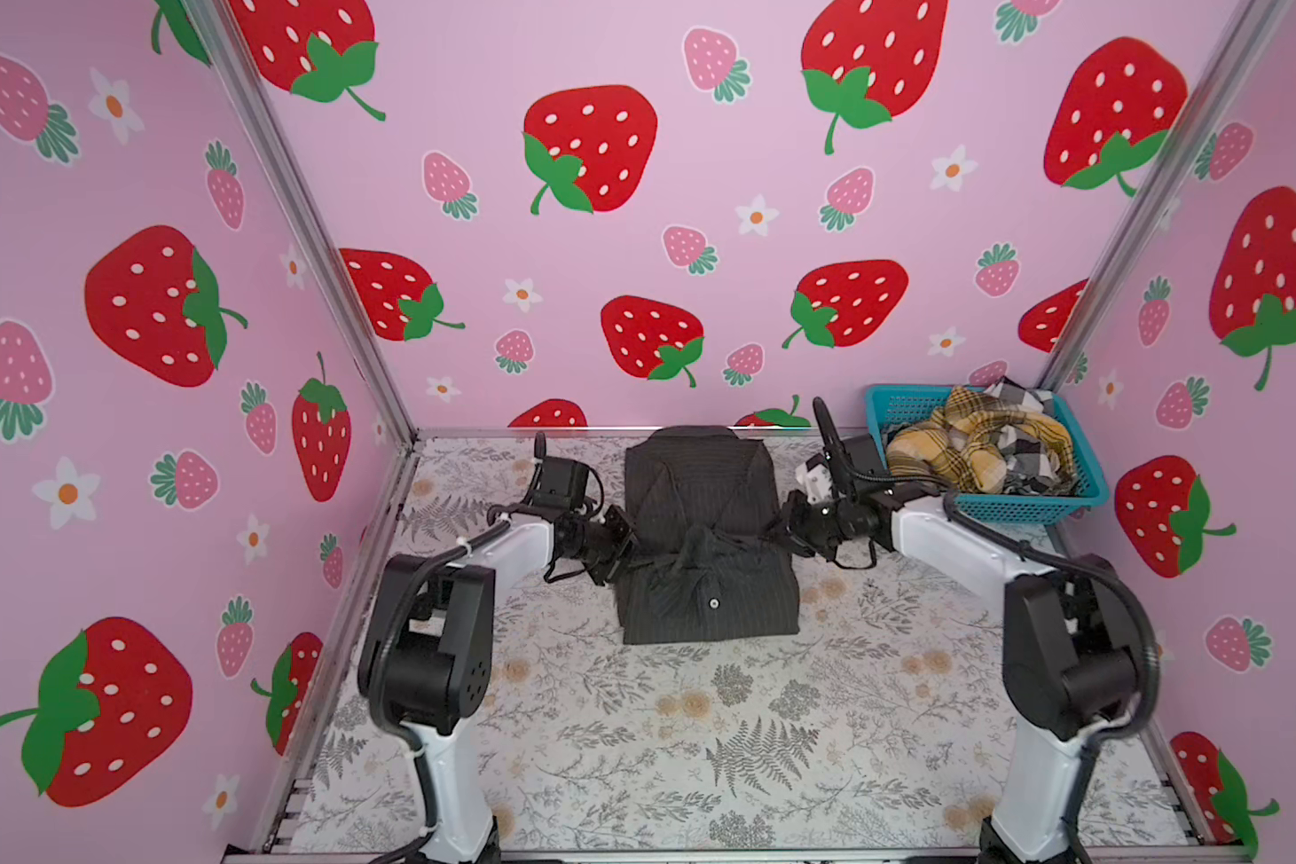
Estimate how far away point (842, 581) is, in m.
1.03
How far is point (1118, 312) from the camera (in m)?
1.01
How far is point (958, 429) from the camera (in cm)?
110.7
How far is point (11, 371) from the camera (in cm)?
53.3
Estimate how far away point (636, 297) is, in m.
1.06
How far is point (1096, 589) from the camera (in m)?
0.55
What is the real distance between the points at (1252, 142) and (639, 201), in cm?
76.1
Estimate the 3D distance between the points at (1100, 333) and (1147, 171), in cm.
24.7
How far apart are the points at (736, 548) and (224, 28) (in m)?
0.88
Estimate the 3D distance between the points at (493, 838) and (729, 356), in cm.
82.1
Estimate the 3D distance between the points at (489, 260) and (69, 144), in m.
0.49
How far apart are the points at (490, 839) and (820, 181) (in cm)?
92.8
